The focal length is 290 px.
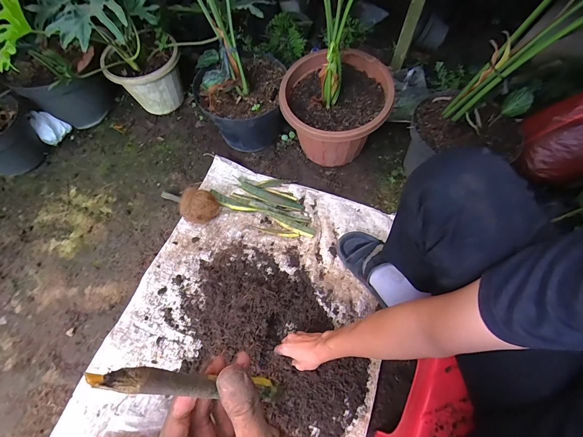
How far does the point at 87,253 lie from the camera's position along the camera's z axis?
0.80 meters

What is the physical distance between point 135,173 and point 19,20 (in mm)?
435

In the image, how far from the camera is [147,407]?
636 millimetres

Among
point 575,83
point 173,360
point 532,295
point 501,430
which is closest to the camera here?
point 532,295

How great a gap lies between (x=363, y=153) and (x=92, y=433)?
1.00 meters

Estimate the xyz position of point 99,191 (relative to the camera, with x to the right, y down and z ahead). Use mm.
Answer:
(-596, -85, 901)

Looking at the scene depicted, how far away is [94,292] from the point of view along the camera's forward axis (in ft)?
2.46

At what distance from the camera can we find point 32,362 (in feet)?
2.20

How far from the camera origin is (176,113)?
105.0 cm

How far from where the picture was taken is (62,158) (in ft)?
3.18

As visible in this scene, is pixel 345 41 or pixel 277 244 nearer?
pixel 277 244

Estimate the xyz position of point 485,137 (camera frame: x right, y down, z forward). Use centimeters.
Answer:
(51.5, -21.6, 76.9)

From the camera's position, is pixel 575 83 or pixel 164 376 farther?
pixel 575 83

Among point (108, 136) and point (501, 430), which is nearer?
point (501, 430)

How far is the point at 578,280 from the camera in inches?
8.77

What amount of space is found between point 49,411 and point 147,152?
0.73 m

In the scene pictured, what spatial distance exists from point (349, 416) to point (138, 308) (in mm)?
557

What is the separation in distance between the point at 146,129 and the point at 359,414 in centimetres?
106.8

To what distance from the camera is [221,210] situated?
0.86 metres

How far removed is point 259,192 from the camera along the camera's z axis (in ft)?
2.87

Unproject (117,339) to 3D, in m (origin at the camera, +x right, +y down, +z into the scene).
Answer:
(-0.414, 0.287, 0.689)

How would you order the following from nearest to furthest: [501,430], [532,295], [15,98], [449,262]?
[532,295], [449,262], [501,430], [15,98]

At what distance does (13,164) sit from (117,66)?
1.449 feet
